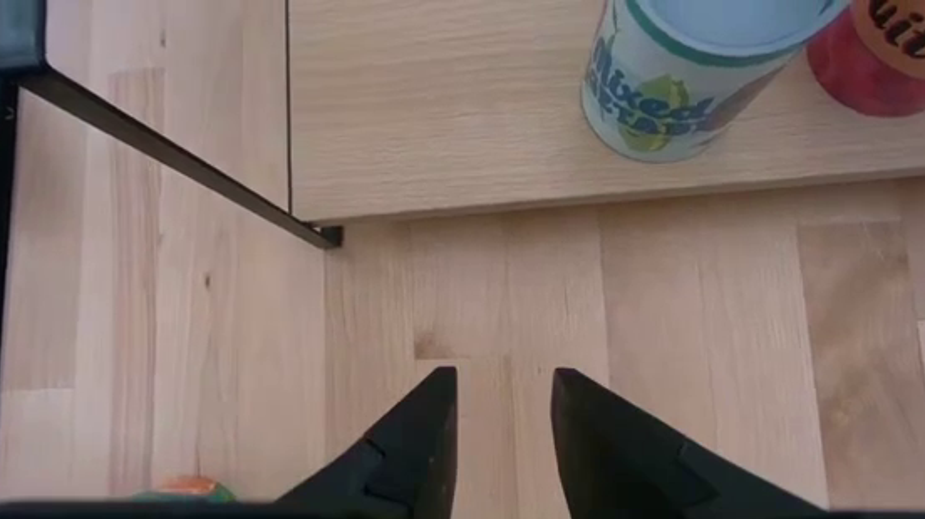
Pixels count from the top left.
Is the can located at (691,56) within 35 millimetres of the gripper's line of approach?
no
Along the approach axis only, how far from the fingertips to the can located at (691,56), in millimeters? Reply in plain English.
69 millimetres in the pointing direction.
